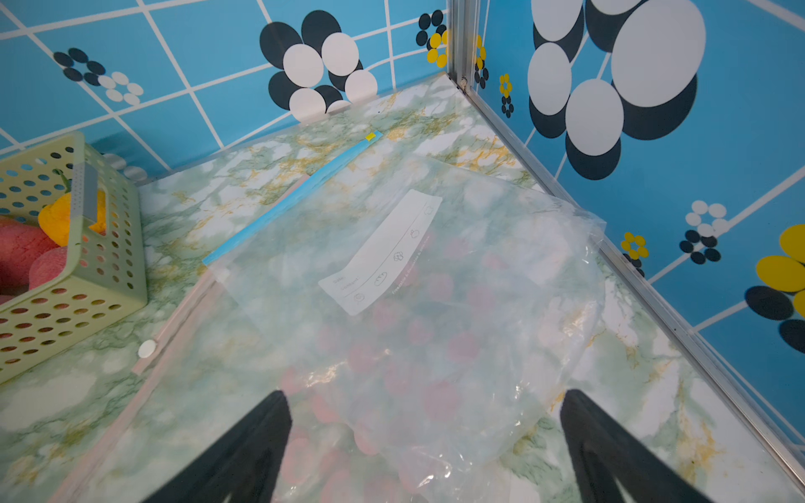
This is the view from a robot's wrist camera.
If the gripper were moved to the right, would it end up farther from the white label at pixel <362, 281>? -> Yes.
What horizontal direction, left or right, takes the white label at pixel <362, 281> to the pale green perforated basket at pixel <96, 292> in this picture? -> Left.
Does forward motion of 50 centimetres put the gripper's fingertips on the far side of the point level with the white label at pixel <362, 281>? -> Yes.
